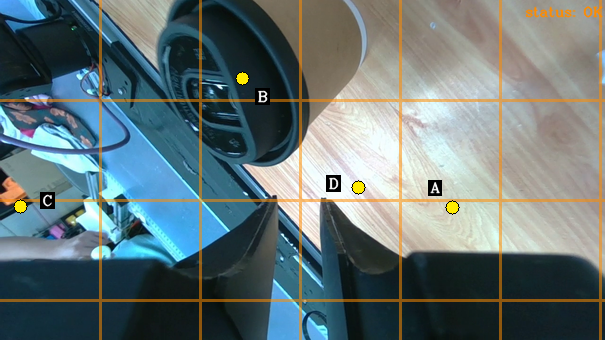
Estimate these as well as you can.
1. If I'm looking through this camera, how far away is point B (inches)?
Around 4.6 inches
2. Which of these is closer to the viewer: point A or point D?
Point A
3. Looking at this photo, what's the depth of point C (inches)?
Around 131.8 inches
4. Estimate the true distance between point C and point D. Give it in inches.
Around 173.8 inches
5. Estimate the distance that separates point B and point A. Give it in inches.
Around 7.1 inches
